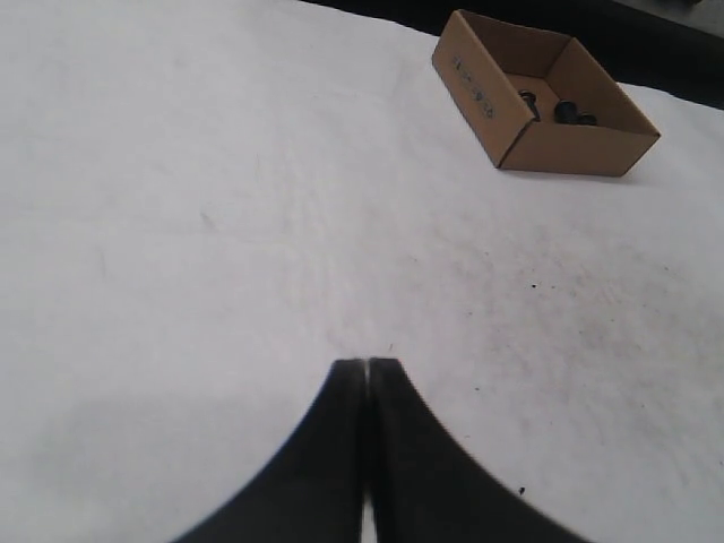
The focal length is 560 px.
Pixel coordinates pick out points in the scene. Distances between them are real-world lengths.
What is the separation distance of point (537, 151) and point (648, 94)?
332 millimetres

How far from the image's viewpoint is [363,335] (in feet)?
0.970

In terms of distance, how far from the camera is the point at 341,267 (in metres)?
0.321

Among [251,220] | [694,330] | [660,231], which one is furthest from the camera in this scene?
[660,231]

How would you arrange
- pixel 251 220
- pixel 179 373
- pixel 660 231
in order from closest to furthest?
pixel 179 373
pixel 251 220
pixel 660 231

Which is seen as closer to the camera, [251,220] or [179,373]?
[179,373]

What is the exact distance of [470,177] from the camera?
0.431m

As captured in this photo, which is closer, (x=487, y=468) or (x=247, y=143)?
(x=487, y=468)

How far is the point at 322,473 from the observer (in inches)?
2.98

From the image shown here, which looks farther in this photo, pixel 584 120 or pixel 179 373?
pixel 584 120

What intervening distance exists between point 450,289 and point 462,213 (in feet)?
0.248

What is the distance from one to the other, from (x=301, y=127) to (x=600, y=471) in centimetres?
28.0

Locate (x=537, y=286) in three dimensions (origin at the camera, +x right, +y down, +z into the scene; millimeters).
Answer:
(116, 26, 373)

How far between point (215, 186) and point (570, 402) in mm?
238

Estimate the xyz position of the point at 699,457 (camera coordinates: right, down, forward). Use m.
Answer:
(0.193, 0.121, 0.323)

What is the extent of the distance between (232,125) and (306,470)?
1.061 ft

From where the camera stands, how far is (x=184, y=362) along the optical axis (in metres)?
0.251

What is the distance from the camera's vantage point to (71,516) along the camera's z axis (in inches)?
7.83

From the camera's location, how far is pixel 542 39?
56.5 cm

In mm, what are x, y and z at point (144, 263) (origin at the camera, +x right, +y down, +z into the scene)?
(-108, 8, 277)

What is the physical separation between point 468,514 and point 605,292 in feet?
1.200

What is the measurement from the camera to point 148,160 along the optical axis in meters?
0.322

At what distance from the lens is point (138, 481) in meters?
0.214
